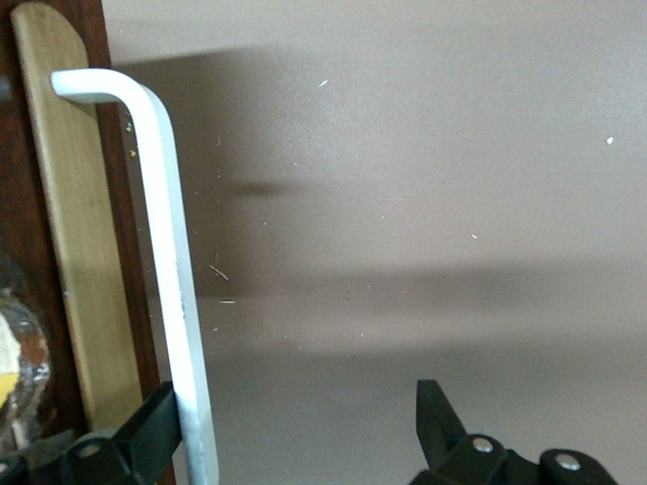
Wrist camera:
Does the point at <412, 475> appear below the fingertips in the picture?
Yes.
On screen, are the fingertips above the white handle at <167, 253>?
No.
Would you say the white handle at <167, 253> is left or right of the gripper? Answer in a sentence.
The answer is left.
